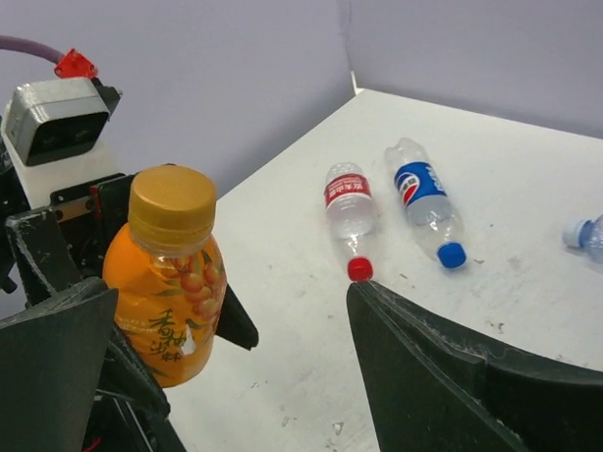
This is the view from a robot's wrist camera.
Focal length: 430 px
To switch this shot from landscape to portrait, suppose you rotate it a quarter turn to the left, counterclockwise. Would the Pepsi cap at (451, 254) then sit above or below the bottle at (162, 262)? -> Above.
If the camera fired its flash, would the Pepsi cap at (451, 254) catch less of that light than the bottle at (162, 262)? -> Yes.
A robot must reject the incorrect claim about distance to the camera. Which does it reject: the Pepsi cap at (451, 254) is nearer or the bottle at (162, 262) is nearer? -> The Pepsi cap is nearer.
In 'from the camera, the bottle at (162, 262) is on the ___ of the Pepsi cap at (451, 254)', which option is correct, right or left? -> Left.
